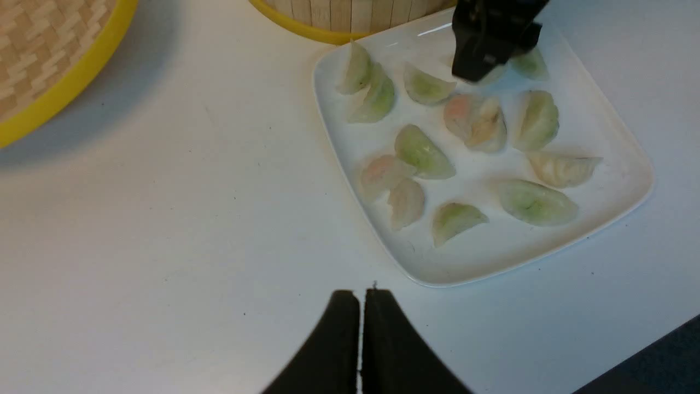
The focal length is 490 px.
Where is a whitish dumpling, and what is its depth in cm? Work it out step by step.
Pixel: (538, 206)
Edge pixels: (498, 191), (573, 218)
Apparent span = √((573 − 498)² + (218 − 191)²) = 80 px
True span ≈ 6.4 cm
Depth = focal length × true span ÷ apparent span = 490 × 6.4 ÷ 80 = 39.2 cm
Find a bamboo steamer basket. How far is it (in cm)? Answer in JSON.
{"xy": [331, 21], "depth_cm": 43.4}
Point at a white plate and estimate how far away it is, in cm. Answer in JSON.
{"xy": [501, 244], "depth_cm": 39.1}
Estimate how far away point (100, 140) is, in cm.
41.9
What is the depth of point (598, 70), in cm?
46.1
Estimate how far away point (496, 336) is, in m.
0.370
